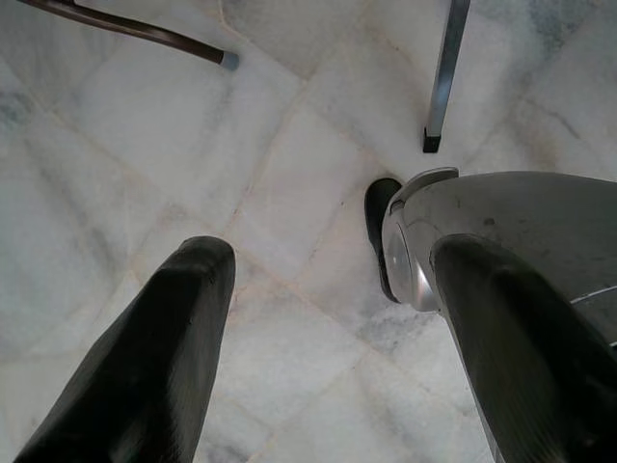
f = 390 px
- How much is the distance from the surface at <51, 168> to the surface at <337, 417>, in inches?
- 25.9in
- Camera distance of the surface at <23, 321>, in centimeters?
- 71.7cm
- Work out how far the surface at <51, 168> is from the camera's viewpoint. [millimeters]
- 678mm
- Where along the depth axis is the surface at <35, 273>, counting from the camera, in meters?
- 0.704m
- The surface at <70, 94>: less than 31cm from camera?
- no
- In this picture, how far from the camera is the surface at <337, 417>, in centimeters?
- 65.8cm
